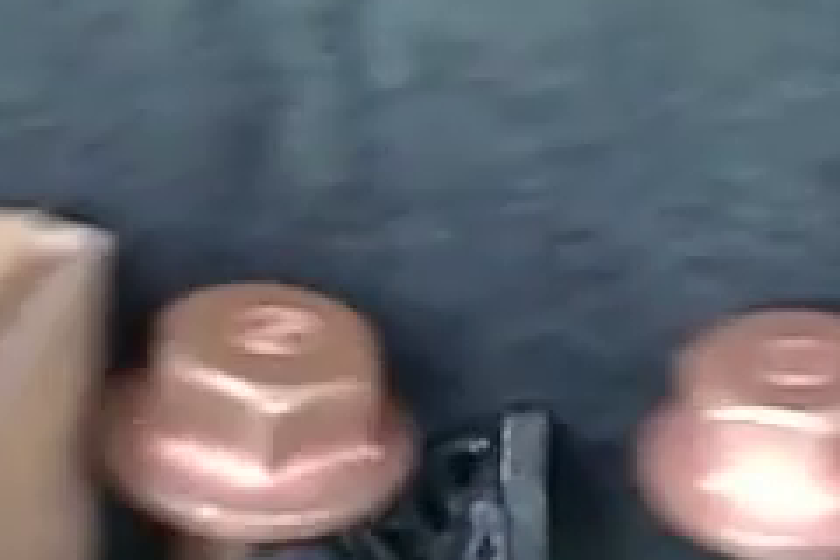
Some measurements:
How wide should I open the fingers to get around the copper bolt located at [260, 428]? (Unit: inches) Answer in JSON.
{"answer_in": 0.7}
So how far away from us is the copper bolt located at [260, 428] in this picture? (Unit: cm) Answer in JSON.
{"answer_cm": 9.8}
